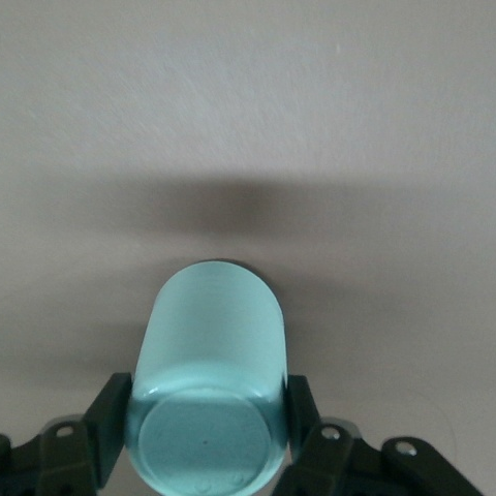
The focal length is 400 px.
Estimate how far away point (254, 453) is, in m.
0.131
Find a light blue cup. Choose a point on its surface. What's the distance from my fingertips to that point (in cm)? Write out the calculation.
Where the fingertips would meet: pixel (211, 395), depth ≈ 16.4 cm
Light blue cup: pixel (207, 419), depth ≈ 12.7 cm
Ahead = object depth − fingertip depth = 12.7 − 16.4 = -3.7 cm
Right of the fingertips ≈ 0.1 cm
Down from the fingertips ≈ -0.6 cm
Total distance = √(ahead² + right² + down²) = √((-3.7)² + 0.1² + (-0.6)²) = 3.7 cm
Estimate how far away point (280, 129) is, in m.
0.202
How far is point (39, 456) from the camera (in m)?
0.109
